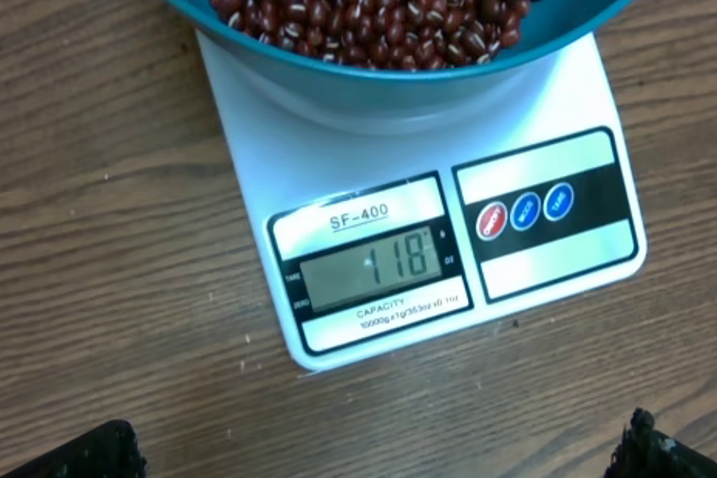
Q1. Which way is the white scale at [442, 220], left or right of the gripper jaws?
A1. right

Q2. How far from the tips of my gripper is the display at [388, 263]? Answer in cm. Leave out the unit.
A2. 10.7

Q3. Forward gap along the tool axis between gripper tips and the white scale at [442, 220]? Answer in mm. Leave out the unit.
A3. 115

